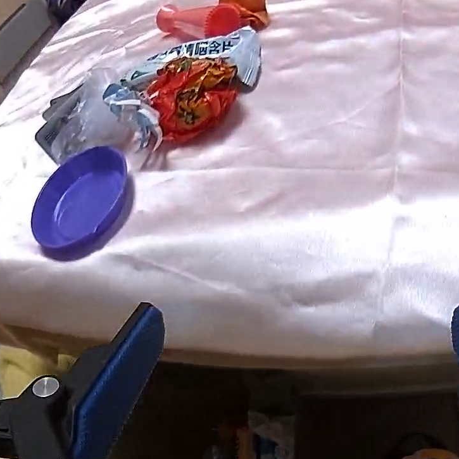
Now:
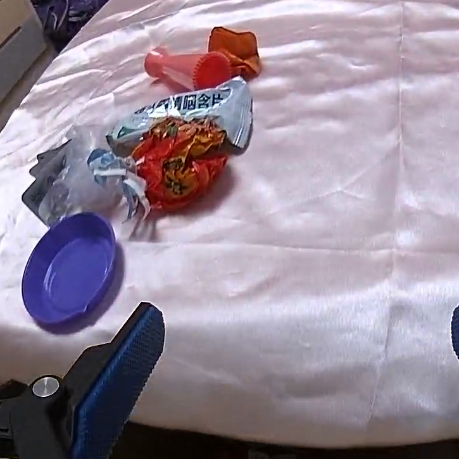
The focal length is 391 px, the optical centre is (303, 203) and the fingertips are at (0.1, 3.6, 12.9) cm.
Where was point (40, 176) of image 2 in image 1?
[52, 118]
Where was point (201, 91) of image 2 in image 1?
[211, 39]
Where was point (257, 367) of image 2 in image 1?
[264, 277]
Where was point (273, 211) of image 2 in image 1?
[280, 138]
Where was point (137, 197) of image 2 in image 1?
[150, 128]
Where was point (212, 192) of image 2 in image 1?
[222, 124]
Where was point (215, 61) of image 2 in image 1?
[226, 12]
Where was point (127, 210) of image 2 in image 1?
[139, 143]
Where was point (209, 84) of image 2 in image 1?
[219, 33]
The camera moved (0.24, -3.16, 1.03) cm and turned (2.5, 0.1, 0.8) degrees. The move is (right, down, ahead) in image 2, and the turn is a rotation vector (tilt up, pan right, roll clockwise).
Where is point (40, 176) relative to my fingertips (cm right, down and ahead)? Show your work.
Match in image 1: (52, 118)
Lens distortion: too large to triangulate
Depth by eye ≈ 22.9 cm
Right of the camera ≈ -18.6 cm
Down from the camera ≈ -1.9 cm
From the fingertips = (right, down, depth) - fingertips = (-18.6, -1.9, 22.9) - (0.1, 3.6, 12.9) = (-18.7, -5.5, 10.0) cm
Between the fingers? no
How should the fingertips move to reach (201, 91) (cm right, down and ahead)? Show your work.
Match in image 1: (211, 39)
Lens distortion: too large to triangulate
Depth by eye ≈ 27.1 cm
Right of the camera ≈ -7.5 cm
Down from the camera ≈ -8.2 cm
From the fingertips = (right, down, depth) - fingertips = (-7.5, -8.2, 27.1) - (0.1, 3.6, 12.9) = (-7.6, -11.8, 14.2) cm
Between the fingers? no
